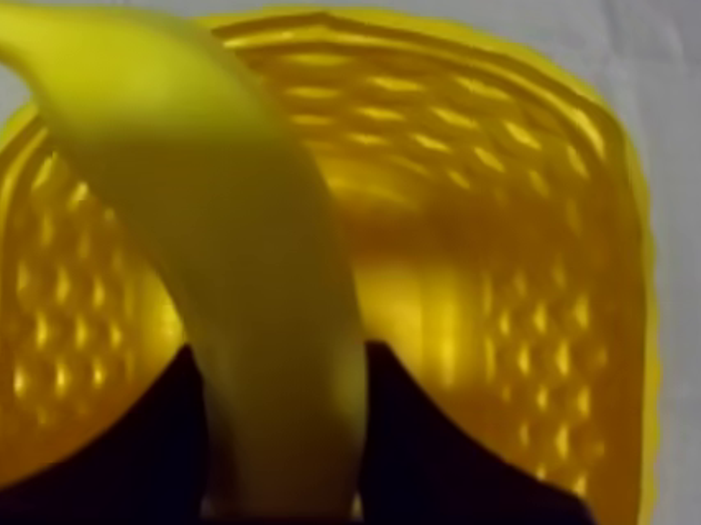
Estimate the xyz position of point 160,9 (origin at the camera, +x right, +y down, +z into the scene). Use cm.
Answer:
(-8.7, -11.7, 26.8)

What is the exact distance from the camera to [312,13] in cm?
16.3

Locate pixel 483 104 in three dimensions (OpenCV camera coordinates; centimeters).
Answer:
(4.3, -5.1, 20.0)

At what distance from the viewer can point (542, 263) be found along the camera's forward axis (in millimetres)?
218

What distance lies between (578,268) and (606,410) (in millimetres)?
48

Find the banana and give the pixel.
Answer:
[215,233]

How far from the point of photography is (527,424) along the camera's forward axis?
0.718ft

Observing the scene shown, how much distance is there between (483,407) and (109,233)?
6.19 inches

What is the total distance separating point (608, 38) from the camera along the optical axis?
29.2cm

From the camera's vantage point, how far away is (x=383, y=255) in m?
0.262

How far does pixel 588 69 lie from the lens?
0.287 metres

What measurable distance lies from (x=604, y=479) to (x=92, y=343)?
170 mm

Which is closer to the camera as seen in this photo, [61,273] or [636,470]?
[636,470]

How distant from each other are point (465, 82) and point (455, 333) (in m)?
0.109

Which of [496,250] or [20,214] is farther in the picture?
[496,250]

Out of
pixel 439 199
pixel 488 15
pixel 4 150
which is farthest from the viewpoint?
pixel 488 15

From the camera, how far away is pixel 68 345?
0.189 m

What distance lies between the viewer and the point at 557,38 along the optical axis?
0.944ft
